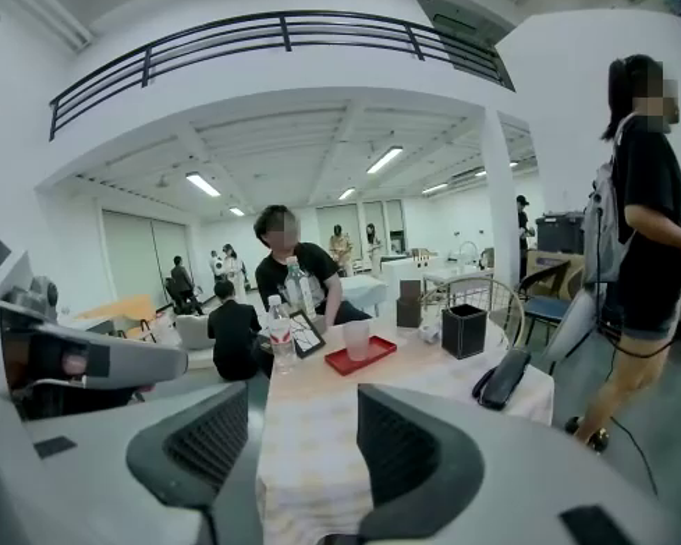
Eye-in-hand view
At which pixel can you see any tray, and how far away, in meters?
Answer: 362,357, 0.57 m
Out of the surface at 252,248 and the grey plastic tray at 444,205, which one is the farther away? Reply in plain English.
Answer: This image doesn't seem to have a grey plastic tray in it.
